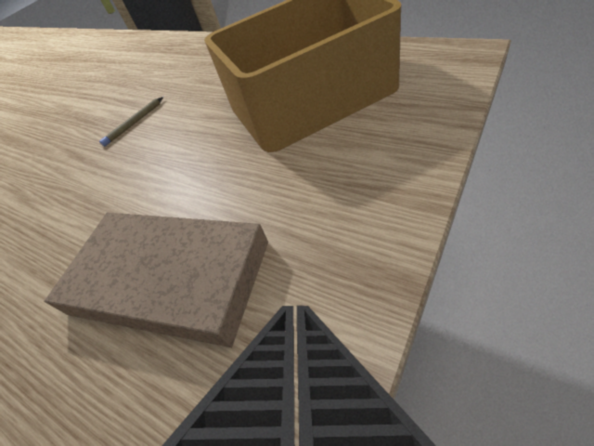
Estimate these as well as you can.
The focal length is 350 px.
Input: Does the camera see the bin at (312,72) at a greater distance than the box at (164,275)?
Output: yes
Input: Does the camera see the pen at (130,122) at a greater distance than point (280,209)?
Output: yes
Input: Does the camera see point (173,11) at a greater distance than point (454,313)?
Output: yes
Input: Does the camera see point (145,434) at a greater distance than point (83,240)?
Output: no
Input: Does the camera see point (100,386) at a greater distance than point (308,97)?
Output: no
